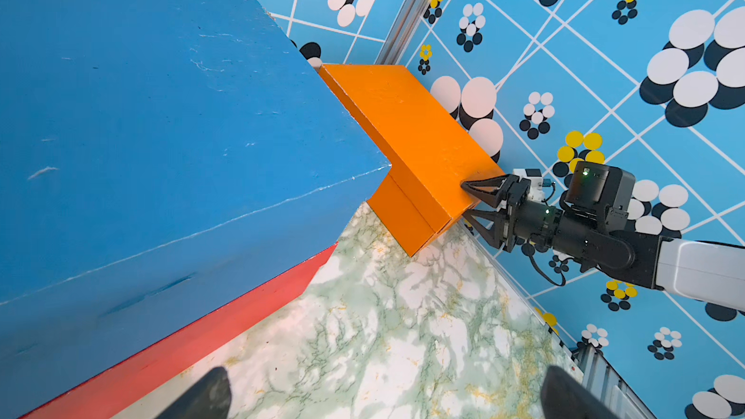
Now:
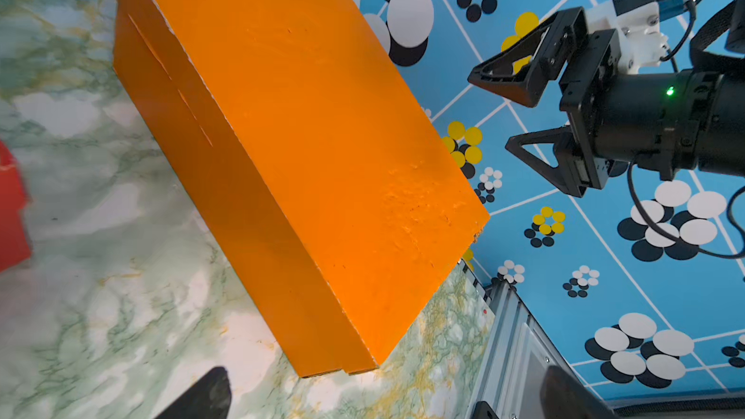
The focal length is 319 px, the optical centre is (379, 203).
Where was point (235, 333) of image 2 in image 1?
[394, 351]
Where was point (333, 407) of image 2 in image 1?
[458, 414]
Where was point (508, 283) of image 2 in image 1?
[594, 347]
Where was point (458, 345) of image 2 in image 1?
hidden
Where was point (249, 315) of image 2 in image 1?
[401, 341]
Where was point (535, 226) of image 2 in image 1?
[610, 292]
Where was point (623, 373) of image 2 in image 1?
out of view
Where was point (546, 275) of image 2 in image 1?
[629, 338]
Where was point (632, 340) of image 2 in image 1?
[734, 406]
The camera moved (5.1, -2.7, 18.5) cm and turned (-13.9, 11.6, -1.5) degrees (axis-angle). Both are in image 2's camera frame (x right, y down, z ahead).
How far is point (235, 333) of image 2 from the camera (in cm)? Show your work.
Match in image 1: (394, 351)
Lens distortion: small, but non-square pixels can throw off triangulation
Depth by eye: about 27.7 cm
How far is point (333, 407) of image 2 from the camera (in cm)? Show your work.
Match in image 1: (458, 414)
Lens distortion: small, but non-square pixels can throw off triangulation
Depth by eye: about 30.2 cm
